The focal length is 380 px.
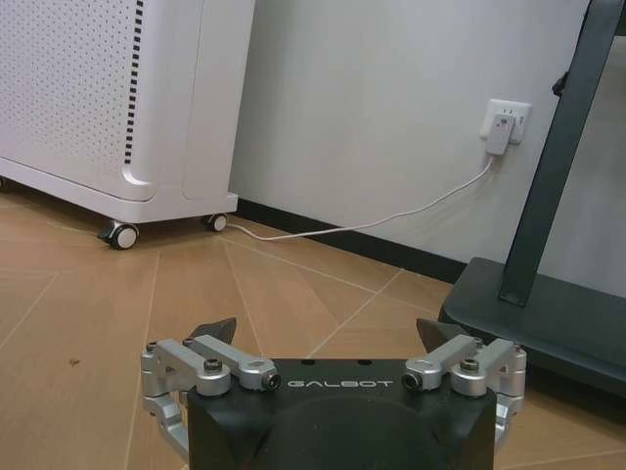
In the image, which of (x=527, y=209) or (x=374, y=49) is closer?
(x=527, y=209)

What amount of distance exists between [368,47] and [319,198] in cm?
39.6

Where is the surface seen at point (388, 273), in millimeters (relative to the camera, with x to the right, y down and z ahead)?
(189, 86, 908)

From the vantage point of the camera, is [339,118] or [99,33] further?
[339,118]

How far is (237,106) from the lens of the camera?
871mm

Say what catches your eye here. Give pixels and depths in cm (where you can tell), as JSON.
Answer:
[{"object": "wall socket", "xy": [519, 121], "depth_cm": 80.8}, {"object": "white cable", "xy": [392, 216]}]

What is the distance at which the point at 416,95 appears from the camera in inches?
35.53

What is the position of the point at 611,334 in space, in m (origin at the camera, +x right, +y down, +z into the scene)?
(0.426, 0.137, 0.534)

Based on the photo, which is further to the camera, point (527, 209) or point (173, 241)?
point (173, 241)

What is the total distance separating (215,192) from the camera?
886mm

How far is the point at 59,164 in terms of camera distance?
76.7cm

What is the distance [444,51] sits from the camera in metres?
0.861

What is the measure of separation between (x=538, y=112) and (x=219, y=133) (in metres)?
0.680

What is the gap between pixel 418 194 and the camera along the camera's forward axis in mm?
931

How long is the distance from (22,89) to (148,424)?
80.2 centimetres

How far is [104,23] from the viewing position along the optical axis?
2.152 ft

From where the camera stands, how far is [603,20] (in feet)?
1.791
